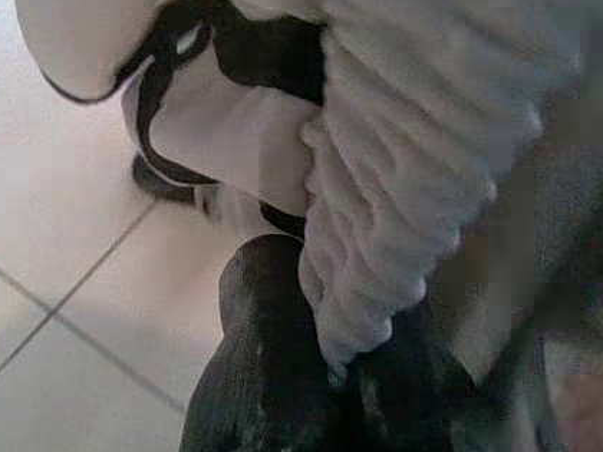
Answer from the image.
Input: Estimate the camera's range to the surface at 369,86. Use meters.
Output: Approximately 0.06 m
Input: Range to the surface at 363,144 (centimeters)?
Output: Approximately 6 cm
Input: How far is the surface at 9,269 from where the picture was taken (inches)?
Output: Approximately 23 in
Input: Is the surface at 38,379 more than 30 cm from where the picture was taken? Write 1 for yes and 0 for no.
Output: 1
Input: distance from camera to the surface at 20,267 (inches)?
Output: Approximately 24 in
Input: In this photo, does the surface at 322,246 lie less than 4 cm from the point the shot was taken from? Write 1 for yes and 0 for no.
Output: 0
